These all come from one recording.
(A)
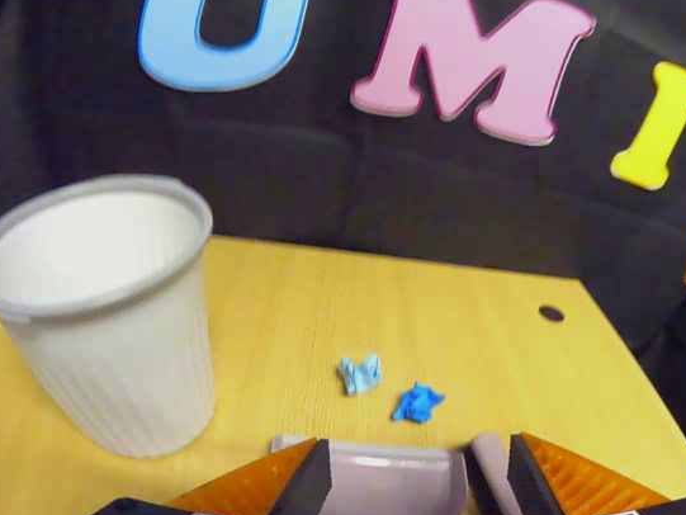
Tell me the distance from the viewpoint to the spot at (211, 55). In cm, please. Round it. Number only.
46
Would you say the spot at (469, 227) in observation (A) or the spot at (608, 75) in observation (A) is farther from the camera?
spot at (469, 227) in observation (A)
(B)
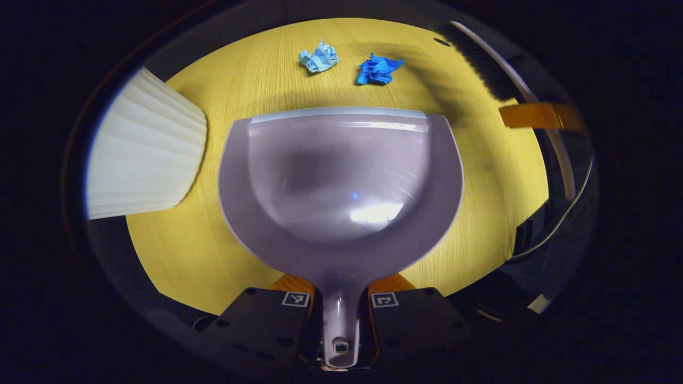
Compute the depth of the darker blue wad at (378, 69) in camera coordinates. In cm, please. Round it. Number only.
16
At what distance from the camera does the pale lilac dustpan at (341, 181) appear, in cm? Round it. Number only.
15
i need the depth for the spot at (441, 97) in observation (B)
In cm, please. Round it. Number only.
20
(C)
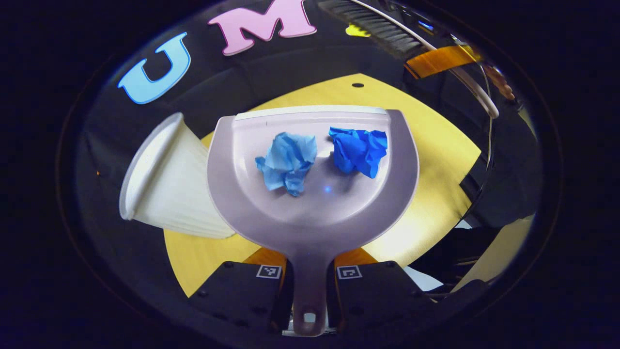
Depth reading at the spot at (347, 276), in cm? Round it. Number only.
7
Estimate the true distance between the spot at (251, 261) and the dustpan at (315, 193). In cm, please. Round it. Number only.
9
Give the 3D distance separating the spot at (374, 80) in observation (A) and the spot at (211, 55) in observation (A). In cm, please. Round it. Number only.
22
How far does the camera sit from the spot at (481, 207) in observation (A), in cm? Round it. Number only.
59
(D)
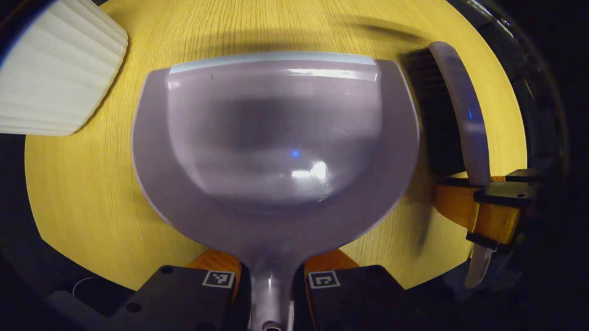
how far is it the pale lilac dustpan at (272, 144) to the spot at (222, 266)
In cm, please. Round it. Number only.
9
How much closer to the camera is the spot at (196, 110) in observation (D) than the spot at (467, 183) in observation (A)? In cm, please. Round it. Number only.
45
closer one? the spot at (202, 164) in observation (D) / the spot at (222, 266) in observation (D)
spot at (222, 266) in observation (D)
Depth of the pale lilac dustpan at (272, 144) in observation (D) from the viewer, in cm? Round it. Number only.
12
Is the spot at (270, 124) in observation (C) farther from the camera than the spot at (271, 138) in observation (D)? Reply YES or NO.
YES.
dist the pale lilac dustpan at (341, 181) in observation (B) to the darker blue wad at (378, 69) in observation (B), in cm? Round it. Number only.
18
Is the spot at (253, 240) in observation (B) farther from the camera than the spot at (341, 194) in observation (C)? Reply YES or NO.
NO.
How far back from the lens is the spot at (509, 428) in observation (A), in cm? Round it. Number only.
37
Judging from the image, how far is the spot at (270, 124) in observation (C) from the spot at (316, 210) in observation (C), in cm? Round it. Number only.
11
